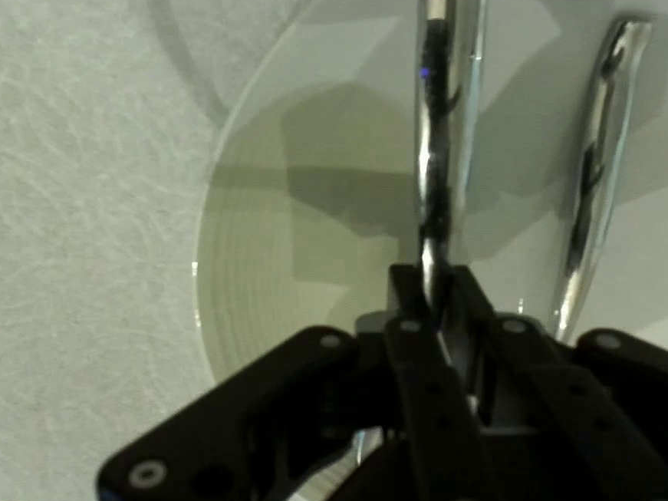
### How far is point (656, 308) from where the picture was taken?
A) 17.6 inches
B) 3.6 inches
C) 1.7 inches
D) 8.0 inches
D) 8.0 inches

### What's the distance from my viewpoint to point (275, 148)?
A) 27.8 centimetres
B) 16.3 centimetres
B) 16.3 centimetres

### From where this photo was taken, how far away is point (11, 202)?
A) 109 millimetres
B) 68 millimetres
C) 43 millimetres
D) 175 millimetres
D) 175 millimetres

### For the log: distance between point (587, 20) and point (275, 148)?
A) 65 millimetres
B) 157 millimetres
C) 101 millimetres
C) 101 millimetres

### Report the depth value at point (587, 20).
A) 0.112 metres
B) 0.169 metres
B) 0.169 metres

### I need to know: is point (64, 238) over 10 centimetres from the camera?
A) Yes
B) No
A) Yes

